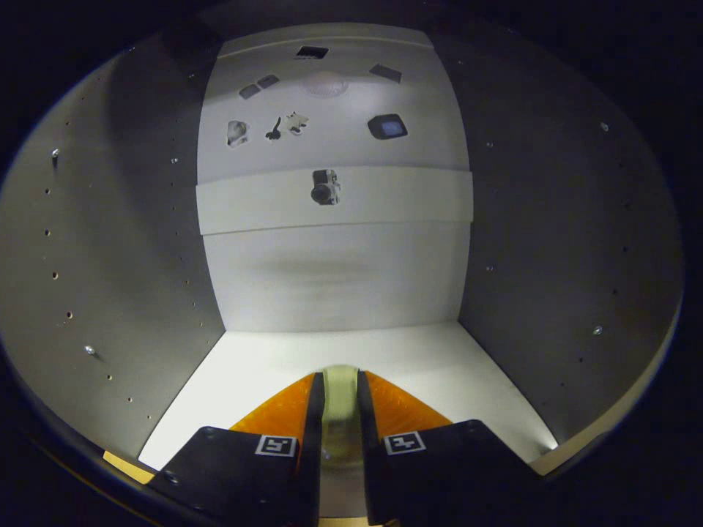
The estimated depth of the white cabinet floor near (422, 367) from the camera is 8.6 inches.
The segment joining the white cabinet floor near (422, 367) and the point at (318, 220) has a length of 8.3 inches.
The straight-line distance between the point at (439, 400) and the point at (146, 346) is 10.4 inches.
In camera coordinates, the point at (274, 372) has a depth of 8.4 inches.
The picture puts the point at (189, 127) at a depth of 7.8 inches.
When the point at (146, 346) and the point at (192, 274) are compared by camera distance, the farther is the point at (192, 274).
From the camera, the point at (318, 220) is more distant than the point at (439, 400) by 3.6 inches.
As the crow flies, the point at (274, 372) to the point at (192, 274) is 6.2 inches.
